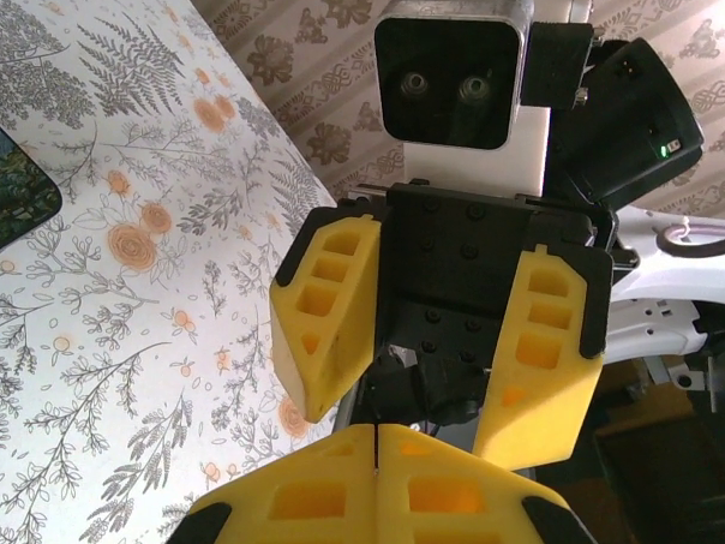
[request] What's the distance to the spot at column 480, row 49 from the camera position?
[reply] 12.8 centimetres
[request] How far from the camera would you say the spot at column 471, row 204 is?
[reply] 15.9 centimetres
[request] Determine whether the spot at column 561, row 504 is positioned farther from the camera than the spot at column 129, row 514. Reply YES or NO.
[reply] NO
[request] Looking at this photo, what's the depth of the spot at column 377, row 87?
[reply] 65.1 centimetres
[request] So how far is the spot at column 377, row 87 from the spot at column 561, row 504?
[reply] 65.7 centimetres
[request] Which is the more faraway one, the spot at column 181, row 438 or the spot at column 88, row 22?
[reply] the spot at column 88, row 22
